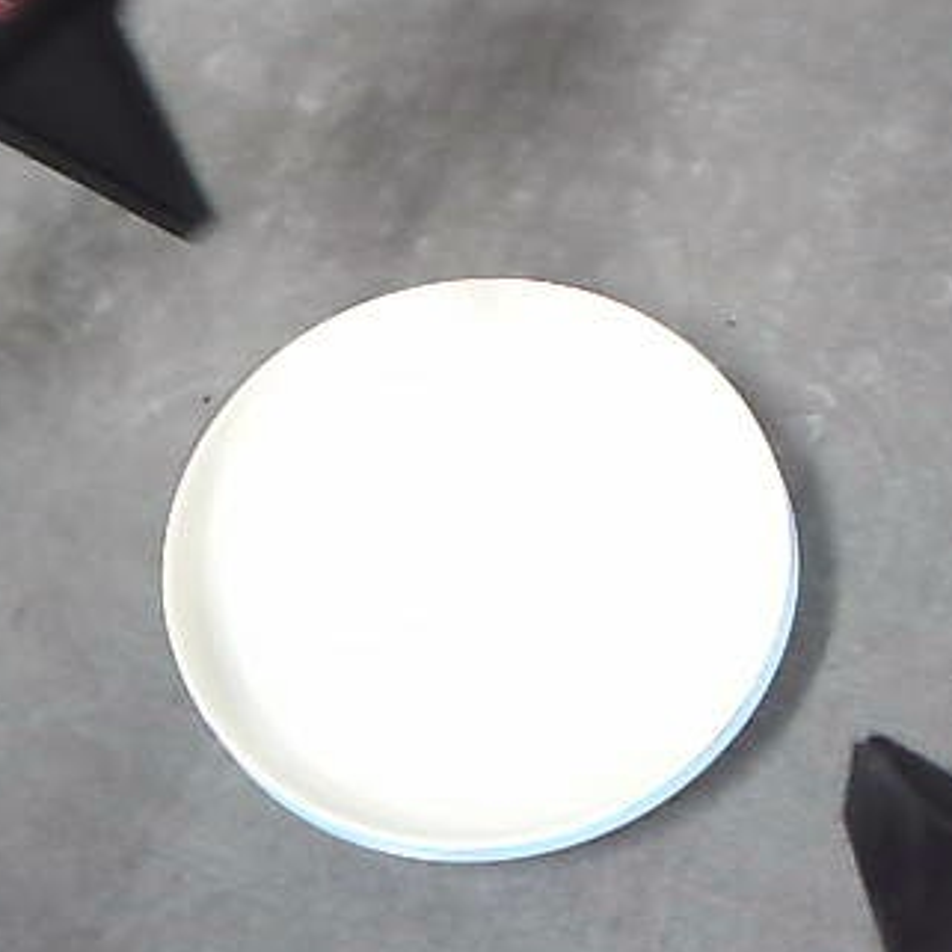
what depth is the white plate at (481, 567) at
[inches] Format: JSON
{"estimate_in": 18.0}

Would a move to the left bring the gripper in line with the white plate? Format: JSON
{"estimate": false}

